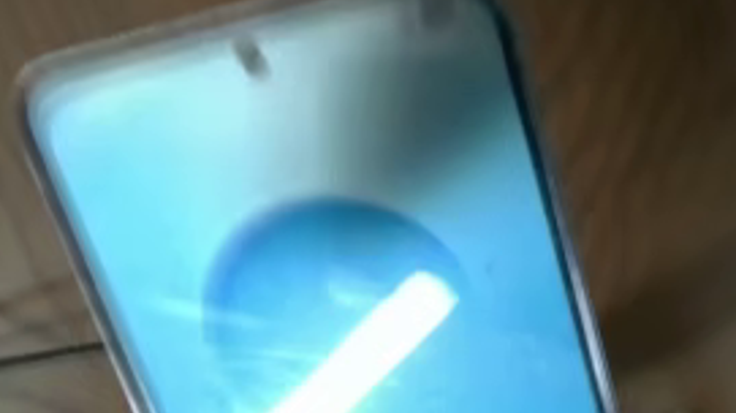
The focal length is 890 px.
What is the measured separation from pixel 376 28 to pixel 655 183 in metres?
0.262

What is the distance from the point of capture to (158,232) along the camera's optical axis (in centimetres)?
12.5

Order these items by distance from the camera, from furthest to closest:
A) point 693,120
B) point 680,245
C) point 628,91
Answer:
point 680,245 → point 693,120 → point 628,91

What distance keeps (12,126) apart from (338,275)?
16.9cm

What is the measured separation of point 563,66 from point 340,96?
0.177 metres

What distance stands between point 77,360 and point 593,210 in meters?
0.217

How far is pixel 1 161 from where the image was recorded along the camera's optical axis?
0.894ft

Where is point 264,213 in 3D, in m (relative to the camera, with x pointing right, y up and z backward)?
(-0.013, -0.001, -0.123)

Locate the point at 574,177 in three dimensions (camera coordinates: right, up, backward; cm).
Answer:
(8.0, 1.1, -33.2)

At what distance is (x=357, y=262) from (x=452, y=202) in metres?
0.016

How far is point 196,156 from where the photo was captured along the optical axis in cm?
12.1

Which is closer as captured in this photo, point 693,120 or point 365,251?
point 365,251

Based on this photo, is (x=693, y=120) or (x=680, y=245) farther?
(x=680, y=245)

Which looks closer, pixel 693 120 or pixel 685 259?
pixel 693 120

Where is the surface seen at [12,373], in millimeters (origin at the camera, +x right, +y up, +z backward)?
(-139, -66, -379)

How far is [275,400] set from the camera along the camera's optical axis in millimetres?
132

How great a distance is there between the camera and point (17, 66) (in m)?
0.244

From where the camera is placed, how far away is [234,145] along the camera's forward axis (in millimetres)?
120

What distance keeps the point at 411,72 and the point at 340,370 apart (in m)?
0.044

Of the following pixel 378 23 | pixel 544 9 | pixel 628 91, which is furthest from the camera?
pixel 628 91

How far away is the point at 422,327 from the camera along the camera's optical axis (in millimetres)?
125

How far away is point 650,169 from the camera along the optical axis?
0.338 meters

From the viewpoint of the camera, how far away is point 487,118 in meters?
0.115
